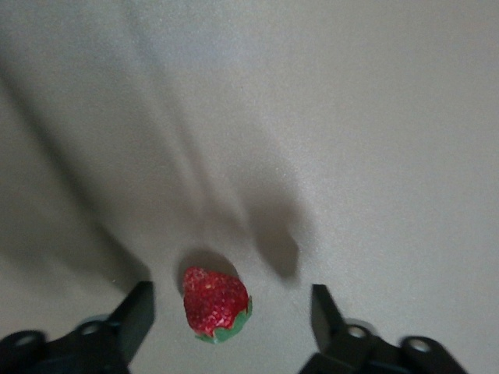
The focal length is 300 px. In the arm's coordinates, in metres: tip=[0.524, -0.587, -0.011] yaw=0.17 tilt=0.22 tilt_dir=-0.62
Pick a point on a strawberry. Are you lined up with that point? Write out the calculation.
Strawberry: pixel (217, 303)
Spot straight below the gripper: (233, 304)
Gap right in the image ~ -0.009 m
Gap up in the image ~ 0.019 m
Image right, in the arm's axes = (cos(yaw), sin(yaw)) = (cos(0.17), sin(0.17)) = (0.986, 0.169)
Image up, in the arm's axes = (-sin(yaw), cos(yaw)) = (-0.169, 0.986)
Move = gap right * image right + gap up * image up = -0.009 * (0.986, 0.169) + 0.019 * (-0.169, 0.986) = (-0.012, 0.017) m
Goal = tip + move = (0.524, -0.587) + (-0.012, 0.017) = (0.512, -0.570) m
Distance to move = sqrt((-0.012)**2 + 0.017**2) = 0.021 m
Lined up (within 0.02 m)? 0.021 >= 0.02, so no
